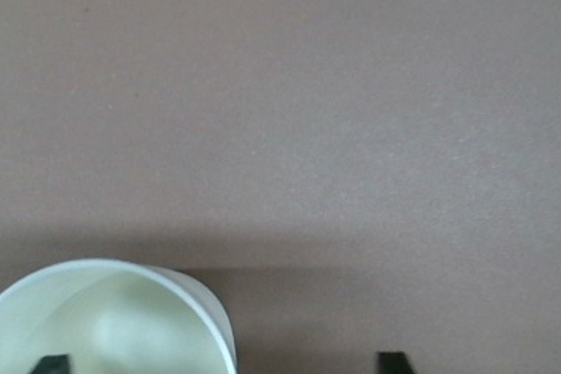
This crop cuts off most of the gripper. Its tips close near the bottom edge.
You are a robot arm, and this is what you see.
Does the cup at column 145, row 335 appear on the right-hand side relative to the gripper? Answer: No.
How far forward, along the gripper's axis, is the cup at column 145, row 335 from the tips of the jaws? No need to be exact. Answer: 57 millimetres.
